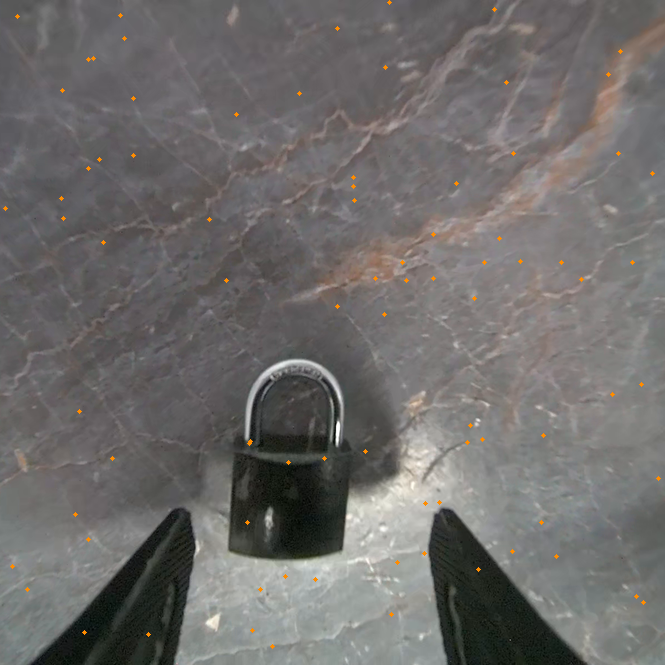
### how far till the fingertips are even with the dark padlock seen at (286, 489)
about 0.006m

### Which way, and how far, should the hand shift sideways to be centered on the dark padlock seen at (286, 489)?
left 0.005m

